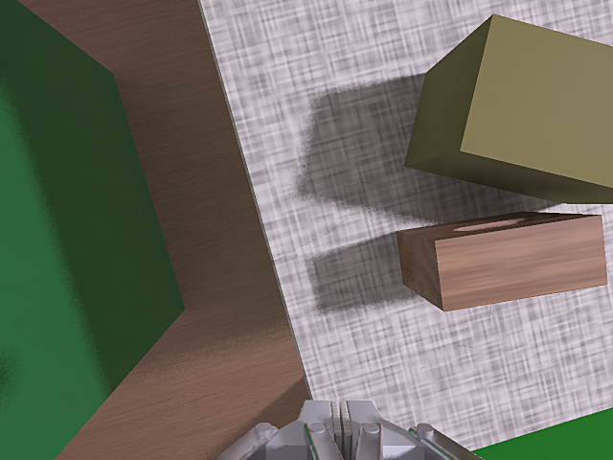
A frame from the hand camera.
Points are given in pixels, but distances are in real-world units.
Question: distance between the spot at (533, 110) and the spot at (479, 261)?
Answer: 8 centimeters

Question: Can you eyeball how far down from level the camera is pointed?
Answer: 84 degrees

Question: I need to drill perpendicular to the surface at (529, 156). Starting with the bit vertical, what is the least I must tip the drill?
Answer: 0 degrees

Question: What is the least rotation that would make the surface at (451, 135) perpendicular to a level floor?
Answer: 0 degrees

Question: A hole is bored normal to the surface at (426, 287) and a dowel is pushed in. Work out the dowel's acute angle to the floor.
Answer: 0 degrees

